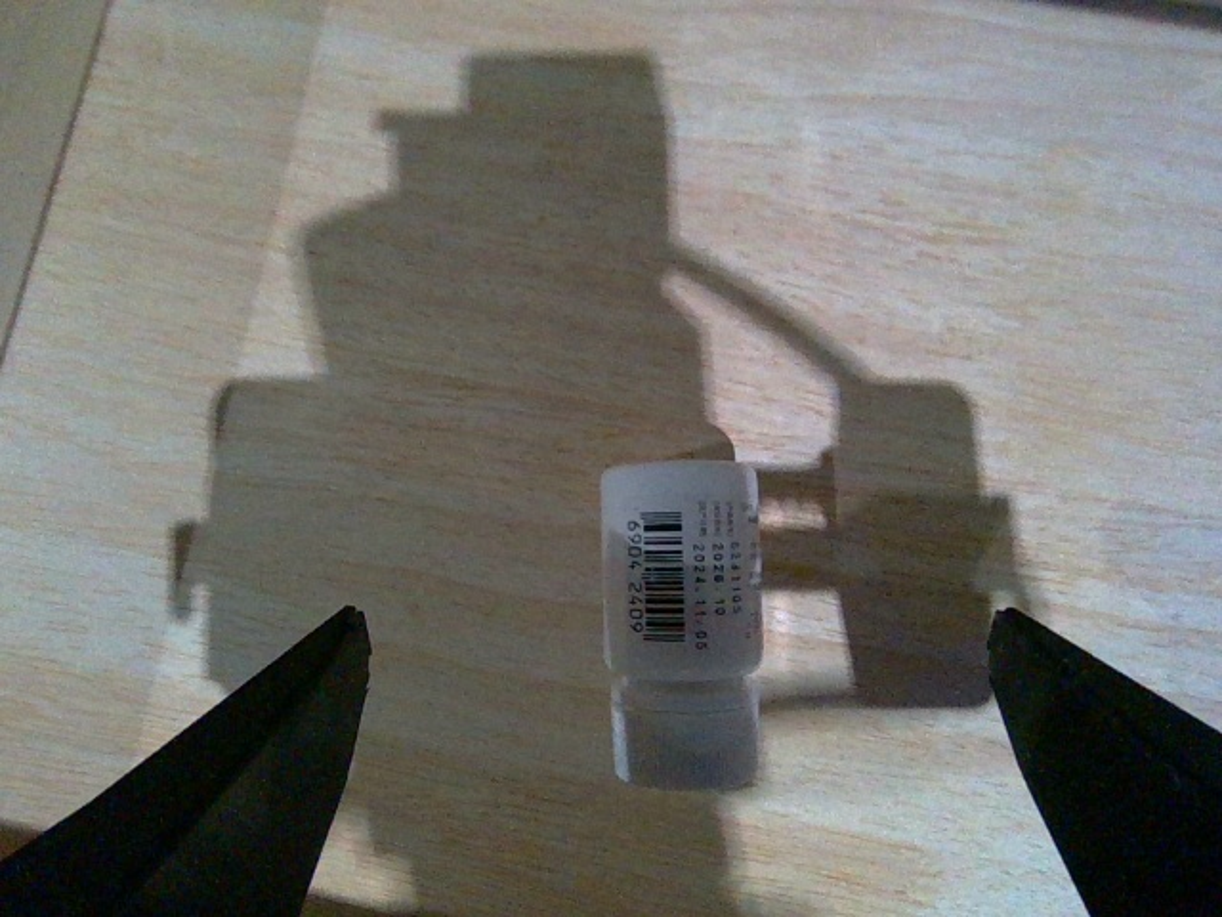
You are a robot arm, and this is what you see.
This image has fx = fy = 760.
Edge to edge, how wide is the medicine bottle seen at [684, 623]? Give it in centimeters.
It's about 2.8 cm across.

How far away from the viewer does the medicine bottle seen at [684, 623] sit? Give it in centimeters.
The camera is 12.9 cm from the medicine bottle seen at [684, 623].

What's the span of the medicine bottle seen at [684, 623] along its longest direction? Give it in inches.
Approximately 2.2 in.

